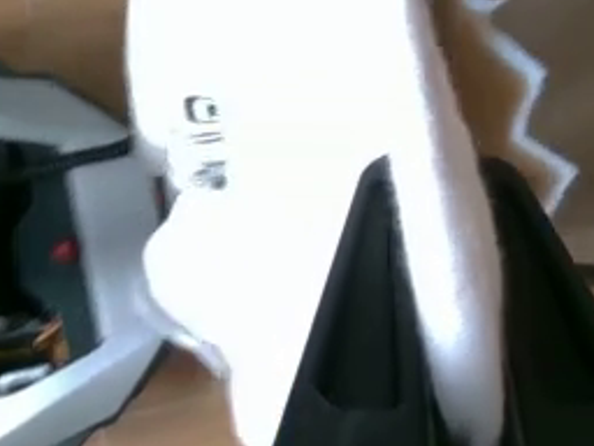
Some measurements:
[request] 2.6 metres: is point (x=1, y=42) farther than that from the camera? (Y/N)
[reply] N
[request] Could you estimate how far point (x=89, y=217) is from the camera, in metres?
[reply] roughly 0.976 metres
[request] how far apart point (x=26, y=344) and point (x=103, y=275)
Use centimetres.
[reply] roughly 14.1 centimetres
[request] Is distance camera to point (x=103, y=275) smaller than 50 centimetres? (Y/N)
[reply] N
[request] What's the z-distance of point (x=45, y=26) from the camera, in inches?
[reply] roughly 45.7 inches
